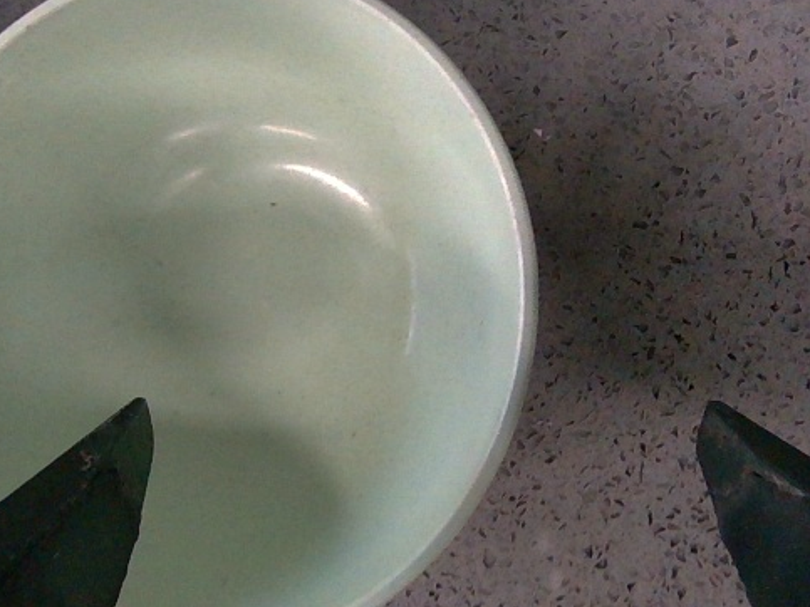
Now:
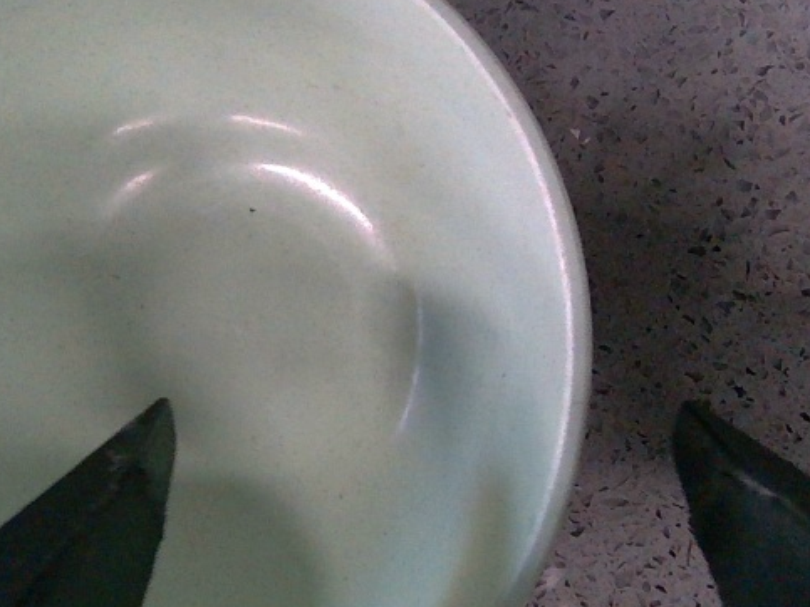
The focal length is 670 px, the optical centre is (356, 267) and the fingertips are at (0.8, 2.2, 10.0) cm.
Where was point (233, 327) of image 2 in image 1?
[260, 301]
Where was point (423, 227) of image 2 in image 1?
[414, 213]
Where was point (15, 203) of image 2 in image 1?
[78, 204]
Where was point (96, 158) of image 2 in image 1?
[143, 165]
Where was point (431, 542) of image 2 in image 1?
[426, 466]
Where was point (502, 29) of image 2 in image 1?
[475, 48]
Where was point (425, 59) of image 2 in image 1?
[410, 78]
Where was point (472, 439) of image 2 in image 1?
[455, 386]
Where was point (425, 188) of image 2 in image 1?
[415, 181]
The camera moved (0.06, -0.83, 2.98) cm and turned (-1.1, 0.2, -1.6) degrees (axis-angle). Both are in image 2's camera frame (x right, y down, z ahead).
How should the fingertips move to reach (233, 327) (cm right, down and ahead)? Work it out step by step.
In image 1: (260, 301)
Lens distortion: small
Without the rotation = (260, 301) rotated by (1.1, -0.2, 1.6) degrees = (257, 285)
Shift in y = 285 - 327 = -42 px
Pixels from centre = 285 - 267 = 18 px
Depth = (focal length × move down - pixels from centre × move ahead) / shift = (670 × (-0.83) - 18 × 2.98) / (-42) = (-556.1 - 53.64) / (-42) = -609.74 / (-42) = 14.5 cm
Right of the camera = (x - centre x) × depth / focal length = (233 - 356) × 14.5 / 670 = -2.7 cm
Down from the camera = (y - centre y) × depth / focal length = (327 - 267) × 14.5 / 670 = 1.3 cm
Offset = (right, down, depth) - fingertips = (-2.7, 1.3, 14.5) - (0.8, 2.2, 10.0) = (-3.5, -0.9, 4.5) cm
Would the fingertips close on that exact spot? no
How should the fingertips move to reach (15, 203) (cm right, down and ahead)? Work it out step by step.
In image 1: (78, 204)
Lens distortion: small
Without the rotation = (78, 204) rotated by (1.1, -0.2, 1.6) degrees = (77, 183)
Shift in x = 77 - 15 = 62 px
Pixels from centre = 77 - 356 = -279 px
Depth = (focal length × move right - pixels from centre × move ahead) / shift = (670 × 0.06 - (-279) × 2.98) / 62 = (40.2 - (-831.42)) / 62 = 871.62 / 62 = 14.1 cm
Right of the camera = (x - centre x) × depth / focal length = (15 - 356) × 14.1 / 670 = -7.2 cm
Down from the camera = (y - centre y) × depth / focal length = (203 - 267) × 14.1 / 670 = -1.3 cm
Offset = (right, down, depth) - fingertips = (-7.2, -1.3, 14.1) - (0.8, 2.2, 10.0) = (-8.0, -3.5, 4.1) cm
Would the fingertips close on that exact spot? no
